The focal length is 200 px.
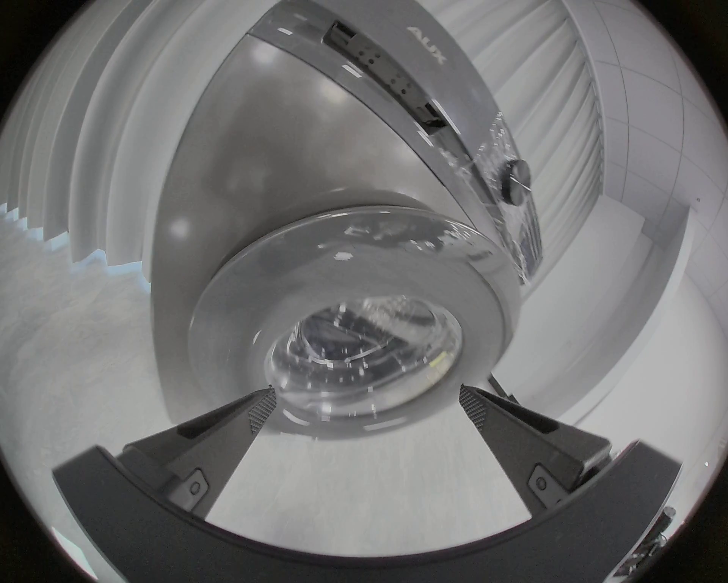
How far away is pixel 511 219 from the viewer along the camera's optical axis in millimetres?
226

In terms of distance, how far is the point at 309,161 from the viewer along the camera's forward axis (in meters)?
0.131

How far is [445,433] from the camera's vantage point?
0.921m

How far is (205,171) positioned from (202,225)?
0.148 ft

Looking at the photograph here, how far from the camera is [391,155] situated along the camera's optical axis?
0.472 feet

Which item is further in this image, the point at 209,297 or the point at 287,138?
the point at 209,297

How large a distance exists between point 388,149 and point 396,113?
0.031 meters

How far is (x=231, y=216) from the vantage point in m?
0.137

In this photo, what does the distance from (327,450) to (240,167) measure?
0.757m

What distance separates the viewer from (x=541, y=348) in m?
1.750

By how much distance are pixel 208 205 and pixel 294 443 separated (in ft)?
2.201

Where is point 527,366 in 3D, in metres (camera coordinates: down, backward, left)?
(0.907, -1.821, -1.945)

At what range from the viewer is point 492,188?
183mm

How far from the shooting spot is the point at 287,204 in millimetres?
147

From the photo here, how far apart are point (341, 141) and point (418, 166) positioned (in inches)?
2.83

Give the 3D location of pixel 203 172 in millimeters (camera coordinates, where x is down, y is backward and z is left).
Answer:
(-89, -107, 121)

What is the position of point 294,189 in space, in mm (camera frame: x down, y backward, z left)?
(-81, -141, 56)

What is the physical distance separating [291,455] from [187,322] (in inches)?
21.41

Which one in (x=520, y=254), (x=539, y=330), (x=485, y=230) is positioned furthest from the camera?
(x=539, y=330)

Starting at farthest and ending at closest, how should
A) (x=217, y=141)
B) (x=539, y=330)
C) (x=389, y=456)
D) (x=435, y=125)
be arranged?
(x=539, y=330)
(x=389, y=456)
(x=435, y=125)
(x=217, y=141)

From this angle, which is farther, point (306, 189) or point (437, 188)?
point (437, 188)

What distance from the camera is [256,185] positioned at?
129mm
